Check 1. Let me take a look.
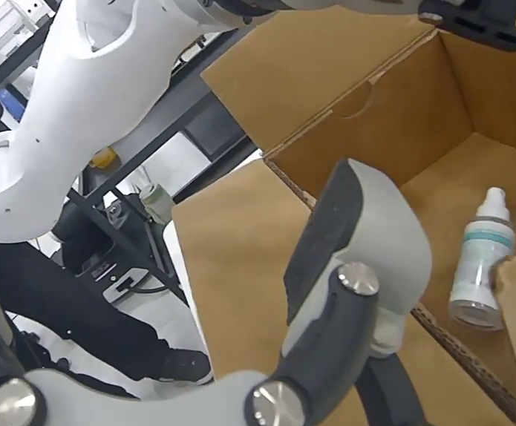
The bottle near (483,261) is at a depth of 36 cm.
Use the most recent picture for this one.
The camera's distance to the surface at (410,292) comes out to 9 cm.
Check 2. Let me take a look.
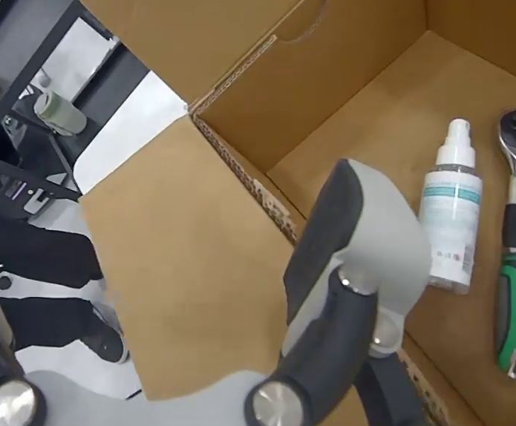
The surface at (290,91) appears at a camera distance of 34 cm.
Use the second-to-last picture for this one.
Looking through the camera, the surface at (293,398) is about 7 cm away.
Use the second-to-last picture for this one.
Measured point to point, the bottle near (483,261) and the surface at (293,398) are 35 cm apart.
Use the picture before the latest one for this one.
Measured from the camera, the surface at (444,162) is 49 cm away.
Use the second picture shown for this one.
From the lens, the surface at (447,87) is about 37 cm away.
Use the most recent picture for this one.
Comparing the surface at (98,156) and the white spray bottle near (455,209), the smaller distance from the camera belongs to the white spray bottle near (455,209).
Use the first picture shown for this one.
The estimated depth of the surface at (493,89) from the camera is 40 cm.
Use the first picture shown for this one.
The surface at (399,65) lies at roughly 42 cm from the camera.
